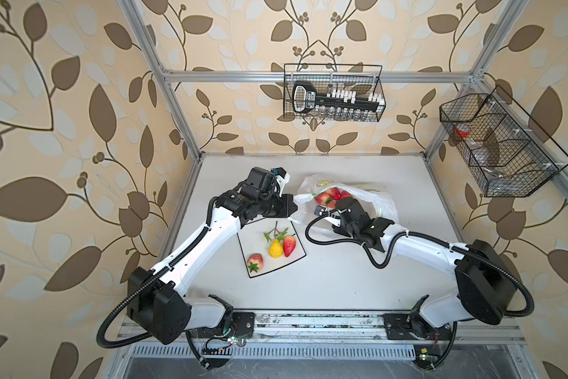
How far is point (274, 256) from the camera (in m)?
0.862
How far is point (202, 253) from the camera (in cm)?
46.0
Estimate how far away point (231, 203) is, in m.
0.548
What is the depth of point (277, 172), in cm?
72.2
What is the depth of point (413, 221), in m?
0.990
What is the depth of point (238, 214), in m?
0.524
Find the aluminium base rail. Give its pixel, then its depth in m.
(275, 335), 0.740 m
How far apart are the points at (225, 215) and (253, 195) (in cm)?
9.7
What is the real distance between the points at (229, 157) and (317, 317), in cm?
82.8
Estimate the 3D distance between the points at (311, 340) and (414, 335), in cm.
30.7
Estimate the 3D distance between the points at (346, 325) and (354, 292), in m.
0.105
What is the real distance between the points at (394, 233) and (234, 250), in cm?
58.4
